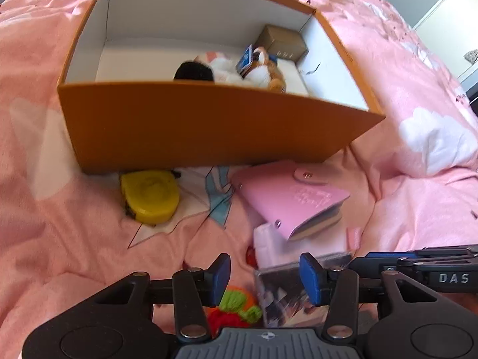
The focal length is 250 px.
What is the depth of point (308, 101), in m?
0.188
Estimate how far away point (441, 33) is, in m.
1.498
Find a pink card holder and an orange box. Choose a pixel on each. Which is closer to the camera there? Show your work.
Pink card holder: at (298, 203), depth ≈ 22.0 cm
Orange box: at (128, 117), depth ≈ 14.2 cm
Comparison: 14.2 < 22.0
Closer to the camera: orange box
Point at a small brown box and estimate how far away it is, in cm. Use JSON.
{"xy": [283, 43], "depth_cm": 30.4}
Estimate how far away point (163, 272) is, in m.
0.189
